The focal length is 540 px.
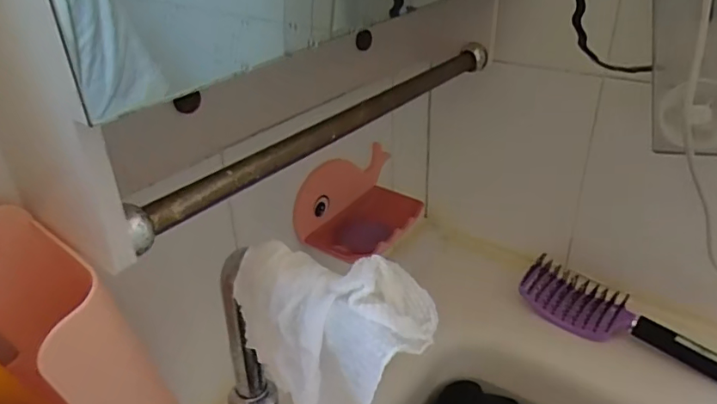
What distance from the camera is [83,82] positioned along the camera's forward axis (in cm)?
58.5

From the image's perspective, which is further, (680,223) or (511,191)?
(511,191)

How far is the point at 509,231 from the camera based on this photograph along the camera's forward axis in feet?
2.664

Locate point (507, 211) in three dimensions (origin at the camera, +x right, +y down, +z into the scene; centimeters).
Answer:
(22.0, 1.5, 79.2)

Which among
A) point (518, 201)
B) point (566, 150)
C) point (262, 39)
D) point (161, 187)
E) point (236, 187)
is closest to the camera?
point (236, 187)

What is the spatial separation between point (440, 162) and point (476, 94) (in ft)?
0.441

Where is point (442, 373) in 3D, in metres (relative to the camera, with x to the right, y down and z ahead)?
(0.097, 0.198, 0.620)

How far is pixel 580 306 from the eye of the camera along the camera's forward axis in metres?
0.612

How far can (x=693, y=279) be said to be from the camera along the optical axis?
611 mm

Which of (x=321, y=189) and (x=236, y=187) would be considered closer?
(x=236, y=187)

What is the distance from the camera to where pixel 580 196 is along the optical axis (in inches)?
29.39

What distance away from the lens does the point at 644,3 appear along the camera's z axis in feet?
1.468

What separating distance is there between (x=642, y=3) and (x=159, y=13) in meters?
0.875

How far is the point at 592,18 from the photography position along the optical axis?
1.408ft

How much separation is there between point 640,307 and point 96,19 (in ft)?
2.300

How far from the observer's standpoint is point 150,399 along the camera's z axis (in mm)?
357

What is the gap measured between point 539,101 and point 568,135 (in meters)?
0.071

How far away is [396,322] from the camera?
0.282 meters

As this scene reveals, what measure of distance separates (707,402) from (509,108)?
0.372 m

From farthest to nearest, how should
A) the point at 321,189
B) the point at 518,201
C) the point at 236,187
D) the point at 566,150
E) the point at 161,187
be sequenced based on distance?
the point at 518,201
the point at 566,150
the point at 321,189
the point at 161,187
the point at 236,187

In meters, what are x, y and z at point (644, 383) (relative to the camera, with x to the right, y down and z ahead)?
(0.298, 0.189, 0.560)

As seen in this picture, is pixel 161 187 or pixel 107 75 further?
pixel 107 75

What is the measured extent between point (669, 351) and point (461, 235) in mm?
296
